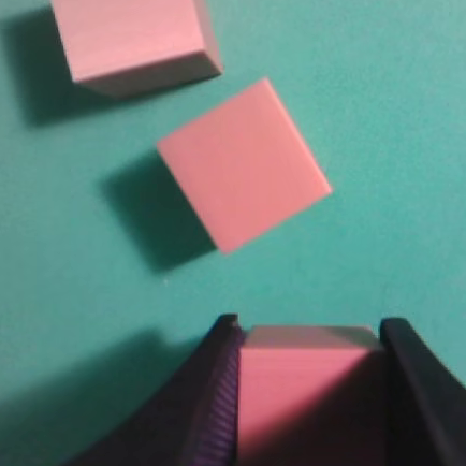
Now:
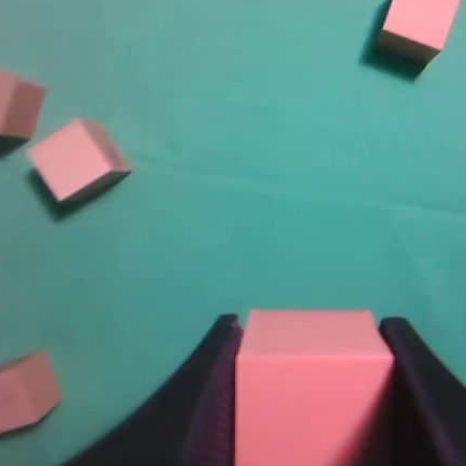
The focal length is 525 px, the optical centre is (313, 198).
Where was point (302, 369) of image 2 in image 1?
moved
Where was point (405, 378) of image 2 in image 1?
on the gripper
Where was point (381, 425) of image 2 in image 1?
on the gripper
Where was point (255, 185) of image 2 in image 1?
out of view
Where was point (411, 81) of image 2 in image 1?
out of view
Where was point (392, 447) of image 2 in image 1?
on the gripper
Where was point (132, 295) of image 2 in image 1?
out of view
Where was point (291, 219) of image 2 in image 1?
out of view
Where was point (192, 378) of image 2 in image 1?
on the gripper
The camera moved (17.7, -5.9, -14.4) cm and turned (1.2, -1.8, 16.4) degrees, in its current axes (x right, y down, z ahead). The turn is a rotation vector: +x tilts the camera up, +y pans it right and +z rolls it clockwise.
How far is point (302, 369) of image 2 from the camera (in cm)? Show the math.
Match in image 1: it moved, so can't triangulate
Depth by eye ≈ 9.9 cm
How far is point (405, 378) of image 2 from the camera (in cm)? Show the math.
Match in image 1: it moves with the camera, so can't triangulate
Depth by eye ≈ 9.3 cm
